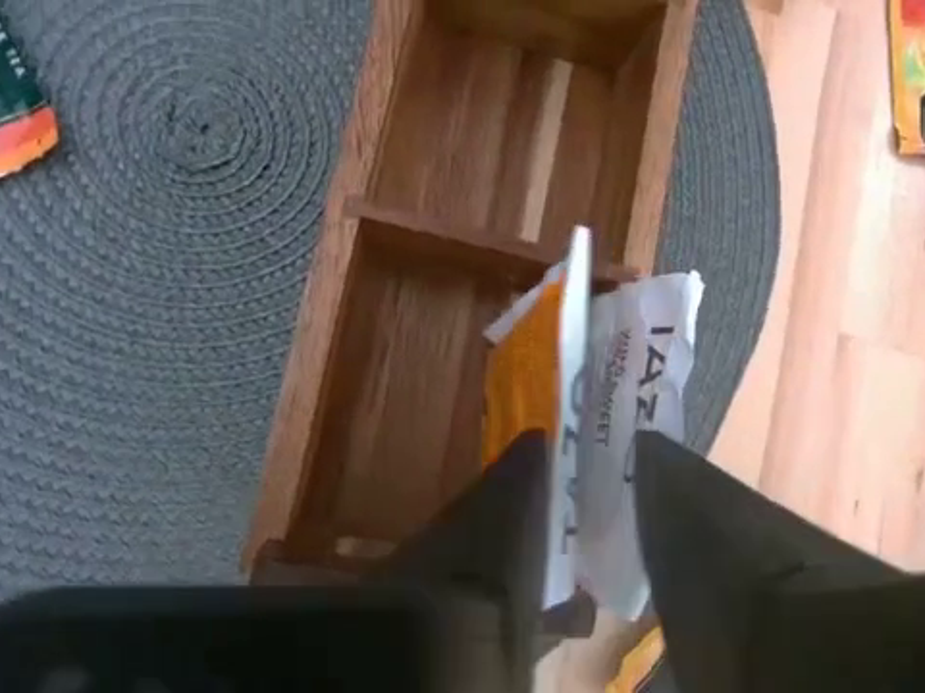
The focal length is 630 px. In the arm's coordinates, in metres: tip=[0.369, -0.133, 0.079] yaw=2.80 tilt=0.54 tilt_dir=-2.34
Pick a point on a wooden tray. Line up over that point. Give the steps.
Wooden tray: pixel (515, 112)
Going straight down, the gripper lands at: (580, 454)
Gap right in the picture ≈ 0.000 m
Gap up in the picture ≈ 0.103 m
Picture right, in the arm's axes = (cos(yaw), sin(yaw)) = (cos(2.80), sin(2.80)) = (-0.942, 0.335)
Picture up, in the arm's axes = (-sin(yaw), cos(yaw)) = (-0.335, -0.942)
Move = gap right · picture right + gap up · picture up = 0.000 · (-0.942, 0.335) + 0.103 · (-0.335, -0.942) = (-0.035, -0.097) m
Target = tip + move = (0.369, -0.133) + (-0.035, -0.097) = (0.334, -0.230) m
Length of the move = √((-0.035)² + (-0.097)²) = 0.103 m
Lined up to begin with (within 0.02 m)? 0.103 ≥ 0.02, so no
